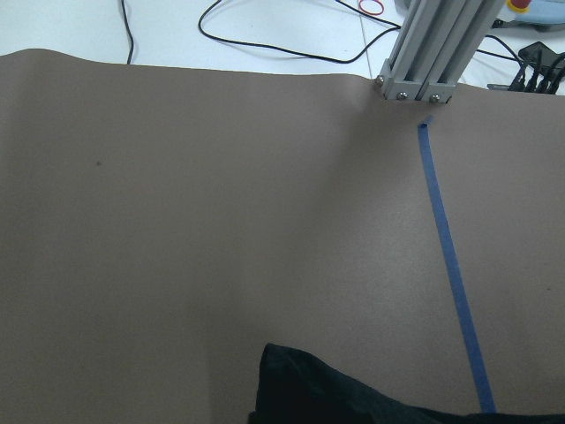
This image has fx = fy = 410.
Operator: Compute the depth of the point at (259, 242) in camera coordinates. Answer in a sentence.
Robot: The camera sees the point at (259, 242) at a depth of 0.309 metres.
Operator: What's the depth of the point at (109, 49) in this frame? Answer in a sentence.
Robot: The image puts the point at (109, 49) at a depth of 0.545 metres.
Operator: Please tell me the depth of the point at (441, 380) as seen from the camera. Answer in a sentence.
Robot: From the look of it, the point at (441, 380) is 0.271 metres from the camera.
